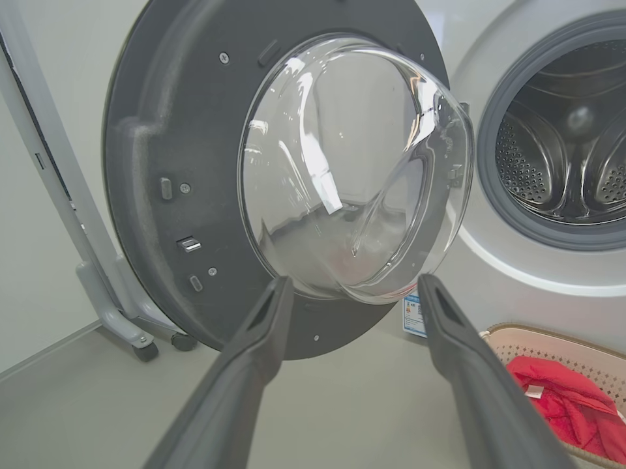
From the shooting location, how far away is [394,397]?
585 millimetres

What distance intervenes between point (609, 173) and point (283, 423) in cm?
67.7

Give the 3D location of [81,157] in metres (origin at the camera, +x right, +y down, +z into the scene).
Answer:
(-0.561, -0.186, 0.831)

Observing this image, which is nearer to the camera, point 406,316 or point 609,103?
point 609,103

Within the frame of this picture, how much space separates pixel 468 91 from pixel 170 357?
30.26 inches

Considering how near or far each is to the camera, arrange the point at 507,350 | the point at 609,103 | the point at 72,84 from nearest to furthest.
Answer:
the point at 609,103, the point at 507,350, the point at 72,84

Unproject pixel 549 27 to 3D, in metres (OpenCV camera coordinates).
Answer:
(0.326, -0.290, 0.403)

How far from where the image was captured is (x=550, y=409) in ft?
1.463

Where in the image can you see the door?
[180,163]

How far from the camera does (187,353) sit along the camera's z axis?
702mm

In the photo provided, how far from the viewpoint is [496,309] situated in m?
0.594

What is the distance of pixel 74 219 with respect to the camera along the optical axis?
85.7 cm

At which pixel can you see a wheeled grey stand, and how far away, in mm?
(122, 319), 805 mm

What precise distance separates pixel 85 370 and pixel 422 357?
2.254 feet

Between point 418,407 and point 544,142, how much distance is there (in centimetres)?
51.7

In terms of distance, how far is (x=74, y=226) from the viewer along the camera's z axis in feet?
2.813

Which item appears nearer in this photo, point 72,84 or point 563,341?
point 563,341

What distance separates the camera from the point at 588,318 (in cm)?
49.3

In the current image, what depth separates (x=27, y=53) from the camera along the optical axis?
28.39 inches
